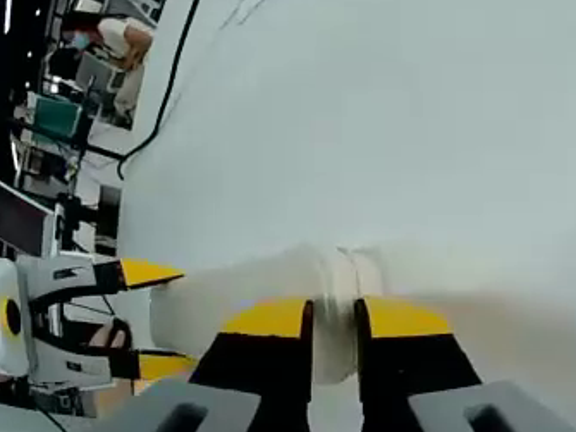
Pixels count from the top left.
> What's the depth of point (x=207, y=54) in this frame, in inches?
16 inches
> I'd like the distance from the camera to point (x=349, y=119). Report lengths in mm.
183 millimetres
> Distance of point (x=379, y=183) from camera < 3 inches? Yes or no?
no
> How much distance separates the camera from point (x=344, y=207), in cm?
18 centimetres
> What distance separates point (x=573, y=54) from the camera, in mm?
91 millimetres
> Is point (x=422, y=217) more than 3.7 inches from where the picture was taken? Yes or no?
yes
